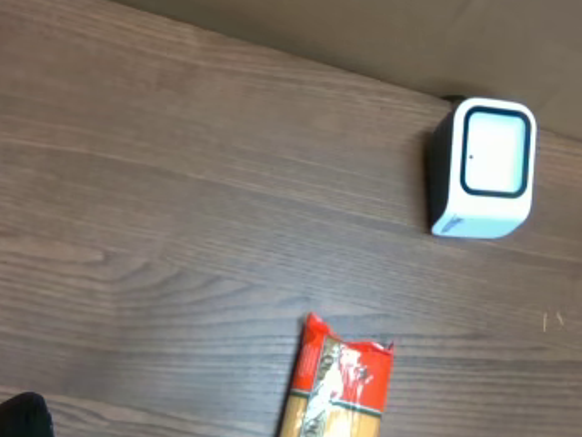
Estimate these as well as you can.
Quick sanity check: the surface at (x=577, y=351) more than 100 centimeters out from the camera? No
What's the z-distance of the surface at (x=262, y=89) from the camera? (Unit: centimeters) Looks like 57.1 centimeters.
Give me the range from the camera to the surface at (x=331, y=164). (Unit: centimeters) It's 55.8 centimeters away.
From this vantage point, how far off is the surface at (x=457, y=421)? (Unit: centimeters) 49.6 centimeters or so.
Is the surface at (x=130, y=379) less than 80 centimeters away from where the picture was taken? Yes
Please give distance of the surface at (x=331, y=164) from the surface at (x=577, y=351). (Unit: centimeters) Close to 32.5 centimeters.
